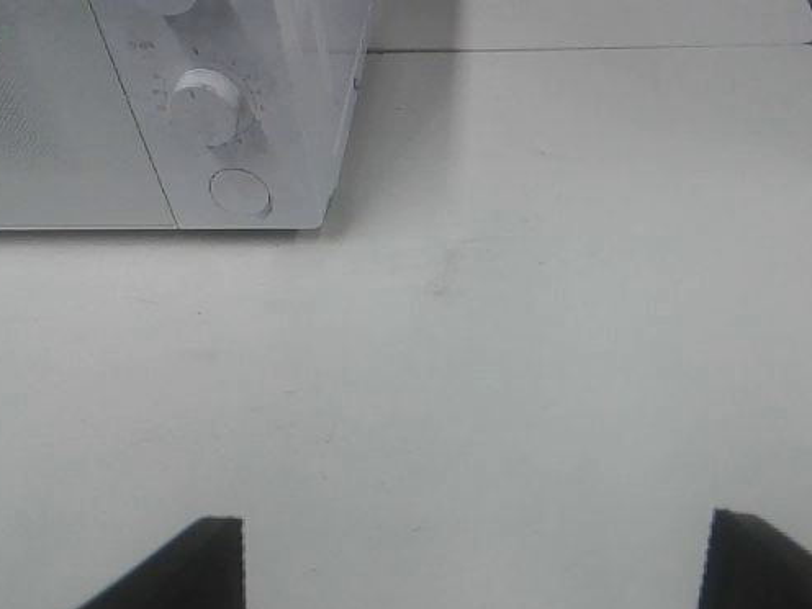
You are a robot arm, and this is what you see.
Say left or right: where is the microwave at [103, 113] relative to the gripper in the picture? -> left
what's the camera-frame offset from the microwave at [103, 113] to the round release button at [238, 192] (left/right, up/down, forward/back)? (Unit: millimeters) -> right 64 mm, then down 36 mm, then forward 36 mm
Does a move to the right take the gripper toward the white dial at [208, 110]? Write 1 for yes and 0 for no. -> 0
